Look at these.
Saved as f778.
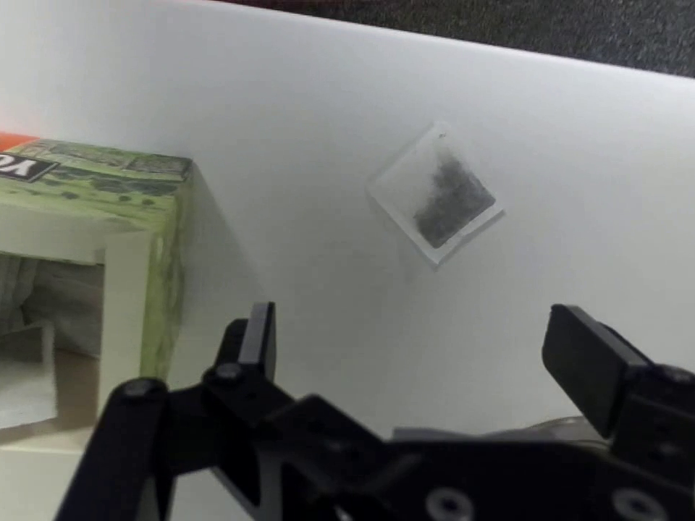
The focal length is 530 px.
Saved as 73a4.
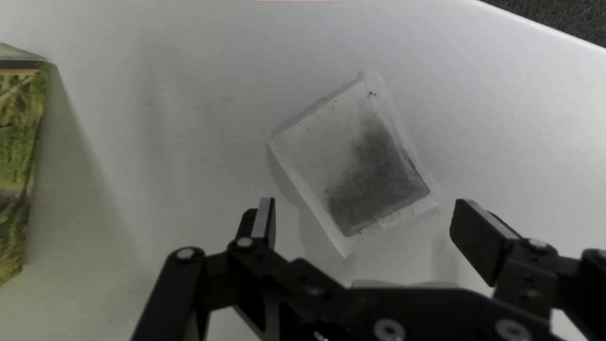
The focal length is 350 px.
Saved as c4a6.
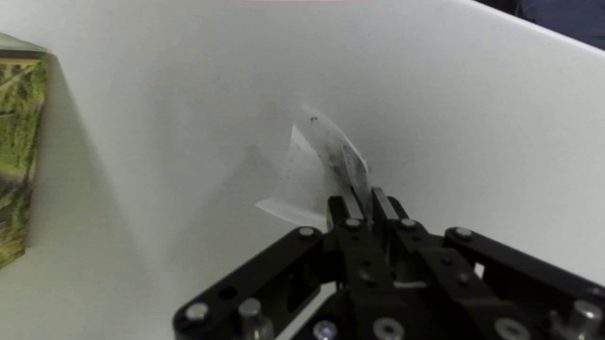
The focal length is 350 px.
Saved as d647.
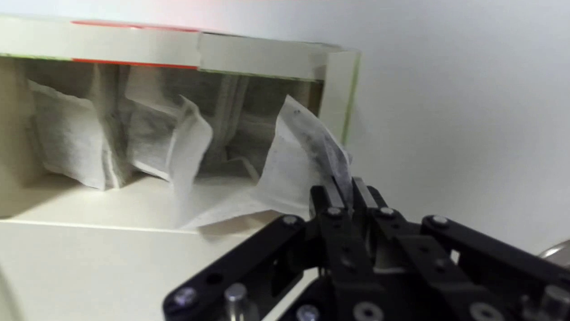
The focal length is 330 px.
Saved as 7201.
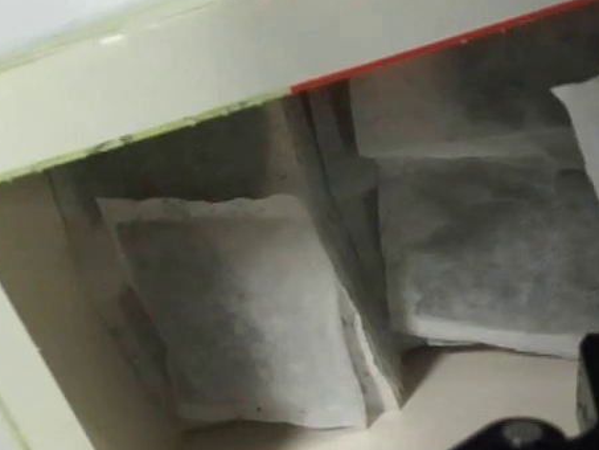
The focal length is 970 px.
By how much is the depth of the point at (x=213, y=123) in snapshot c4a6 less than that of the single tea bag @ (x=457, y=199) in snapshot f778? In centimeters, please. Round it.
17
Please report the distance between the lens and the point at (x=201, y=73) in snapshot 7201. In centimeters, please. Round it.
19
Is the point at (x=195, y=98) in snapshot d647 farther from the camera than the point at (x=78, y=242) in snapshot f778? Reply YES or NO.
YES
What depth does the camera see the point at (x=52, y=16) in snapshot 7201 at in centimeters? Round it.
32
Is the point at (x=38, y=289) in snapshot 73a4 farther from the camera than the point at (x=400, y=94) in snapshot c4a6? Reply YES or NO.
YES
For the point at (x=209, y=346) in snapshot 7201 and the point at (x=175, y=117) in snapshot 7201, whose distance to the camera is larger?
point at (x=209, y=346) in snapshot 7201
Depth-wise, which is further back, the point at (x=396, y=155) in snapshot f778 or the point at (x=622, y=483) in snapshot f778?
point at (x=396, y=155) in snapshot f778
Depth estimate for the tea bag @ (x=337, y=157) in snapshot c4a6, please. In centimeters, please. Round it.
18
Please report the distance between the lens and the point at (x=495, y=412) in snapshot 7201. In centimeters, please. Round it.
26
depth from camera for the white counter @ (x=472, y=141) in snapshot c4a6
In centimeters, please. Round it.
18
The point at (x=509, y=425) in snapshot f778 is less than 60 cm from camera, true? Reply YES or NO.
YES
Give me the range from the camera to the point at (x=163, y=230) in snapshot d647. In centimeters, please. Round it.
23
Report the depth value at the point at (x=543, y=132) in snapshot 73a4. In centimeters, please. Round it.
17
